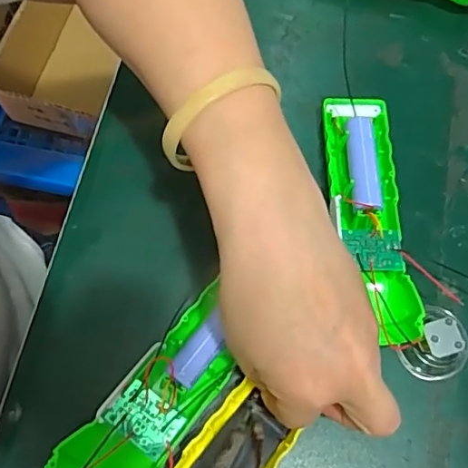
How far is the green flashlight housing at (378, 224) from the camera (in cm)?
33.1
